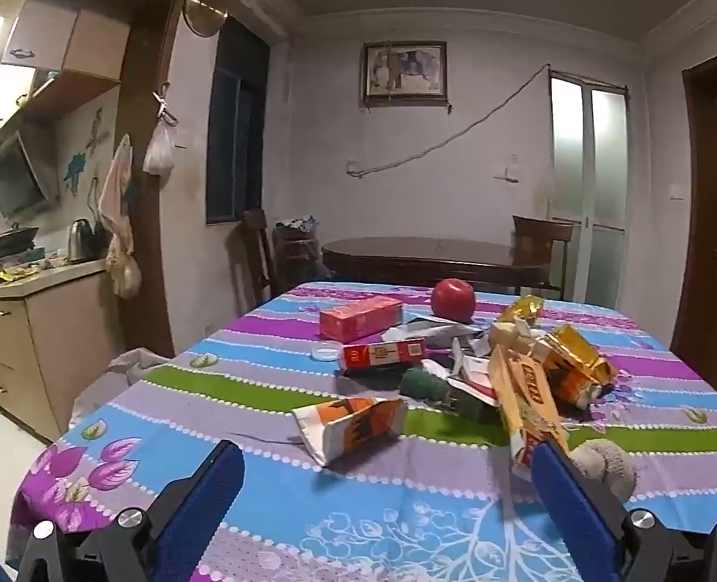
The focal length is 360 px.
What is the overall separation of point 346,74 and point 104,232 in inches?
73.37

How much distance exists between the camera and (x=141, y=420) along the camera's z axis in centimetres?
29.1

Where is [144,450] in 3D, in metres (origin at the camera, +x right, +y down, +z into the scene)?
(-0.188, 0.128, 0.247)

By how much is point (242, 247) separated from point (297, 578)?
2.01 meters

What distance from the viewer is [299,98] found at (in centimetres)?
235.0

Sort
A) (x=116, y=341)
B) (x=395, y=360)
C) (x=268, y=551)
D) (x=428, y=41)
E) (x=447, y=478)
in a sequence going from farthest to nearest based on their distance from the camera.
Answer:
(x=428, y=41) > (x=116, y=341) > (x=395, y=360) > (x=447, y=478) > (x=268, y=551)

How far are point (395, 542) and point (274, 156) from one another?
2565 millimetres

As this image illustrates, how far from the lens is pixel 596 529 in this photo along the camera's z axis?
0.06 m

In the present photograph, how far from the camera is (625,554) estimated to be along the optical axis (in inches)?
1.73

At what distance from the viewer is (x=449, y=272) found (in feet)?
4.12

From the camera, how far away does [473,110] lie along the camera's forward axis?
2.10 m

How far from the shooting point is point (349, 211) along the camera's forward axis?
7.960ft

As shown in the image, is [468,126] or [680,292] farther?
[468,126]

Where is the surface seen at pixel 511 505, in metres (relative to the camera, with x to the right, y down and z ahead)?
(0.102, 0.142, 0.192)

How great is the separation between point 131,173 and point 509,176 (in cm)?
213.3

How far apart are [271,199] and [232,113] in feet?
2.31

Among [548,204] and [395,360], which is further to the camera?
[548,204]

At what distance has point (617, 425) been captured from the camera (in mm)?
264

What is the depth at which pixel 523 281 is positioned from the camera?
124.7 cm

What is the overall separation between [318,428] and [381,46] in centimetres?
262.8

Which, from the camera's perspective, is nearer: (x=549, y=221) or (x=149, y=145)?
(x=149, y=145)

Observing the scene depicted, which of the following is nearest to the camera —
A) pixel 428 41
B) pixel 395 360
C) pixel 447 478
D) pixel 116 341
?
pixel 447 478

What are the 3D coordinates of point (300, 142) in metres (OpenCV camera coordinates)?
(-0.425, -1.080, 2.418)
